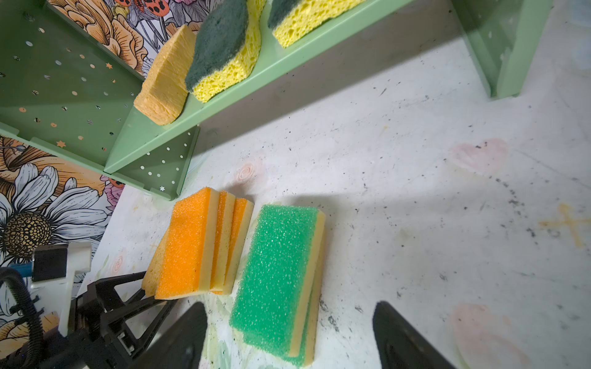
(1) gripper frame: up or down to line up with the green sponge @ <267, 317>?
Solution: down
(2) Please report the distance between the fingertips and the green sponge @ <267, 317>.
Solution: 9.4 centimetres
